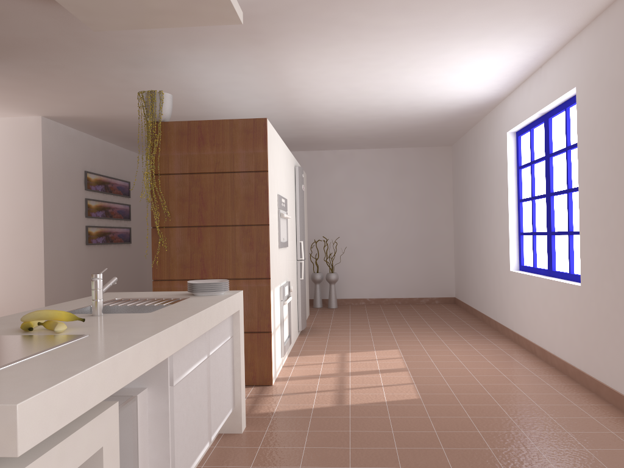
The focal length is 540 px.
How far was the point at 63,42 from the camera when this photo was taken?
3781 mm

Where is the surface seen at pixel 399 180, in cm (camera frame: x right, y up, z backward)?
(140, 86, -864)

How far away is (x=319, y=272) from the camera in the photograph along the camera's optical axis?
8.52 m

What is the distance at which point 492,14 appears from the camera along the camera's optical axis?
345cm

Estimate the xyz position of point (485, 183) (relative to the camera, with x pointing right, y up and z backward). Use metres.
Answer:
(2.09, 0.61, -6.49)

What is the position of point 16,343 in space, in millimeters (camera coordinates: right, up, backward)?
(-878, -326, -1604)

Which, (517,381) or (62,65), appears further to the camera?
(62,65)

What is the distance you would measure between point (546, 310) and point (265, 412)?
259 centimetres

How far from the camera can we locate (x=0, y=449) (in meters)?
1.02

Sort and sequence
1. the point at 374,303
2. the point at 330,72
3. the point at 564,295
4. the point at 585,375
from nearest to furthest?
the point at 585,375 < the point at 564,295 < the point at 330,72 < the point at 374,303

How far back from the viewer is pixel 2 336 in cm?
174

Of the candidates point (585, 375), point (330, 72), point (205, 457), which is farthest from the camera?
point (330, 72)

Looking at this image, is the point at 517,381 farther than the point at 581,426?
Yes

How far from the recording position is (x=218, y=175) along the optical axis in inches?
160

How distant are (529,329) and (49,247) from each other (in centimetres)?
512

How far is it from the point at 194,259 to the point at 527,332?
125 inches

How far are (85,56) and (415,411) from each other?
3467mm

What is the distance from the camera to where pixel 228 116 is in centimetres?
617

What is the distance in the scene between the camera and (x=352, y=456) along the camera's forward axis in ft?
8.86

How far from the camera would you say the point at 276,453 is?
2.77m

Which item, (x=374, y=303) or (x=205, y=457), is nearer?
(x=205, y=457)

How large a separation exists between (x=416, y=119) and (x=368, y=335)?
2.64m

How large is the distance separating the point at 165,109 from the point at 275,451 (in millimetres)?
2597
